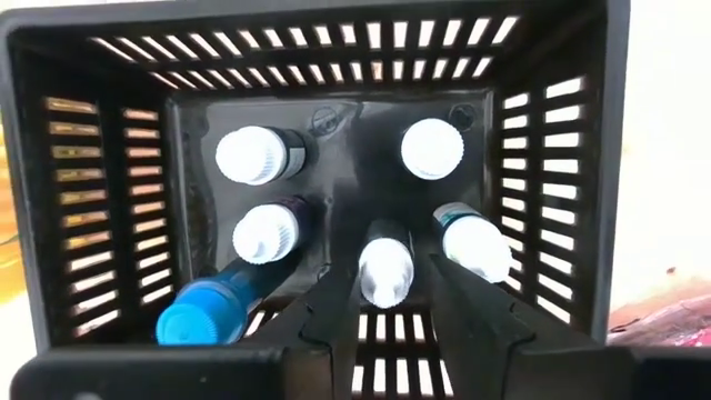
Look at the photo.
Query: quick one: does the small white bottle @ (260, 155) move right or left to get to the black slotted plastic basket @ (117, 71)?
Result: Left
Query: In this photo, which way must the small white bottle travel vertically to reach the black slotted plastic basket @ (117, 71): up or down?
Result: Up
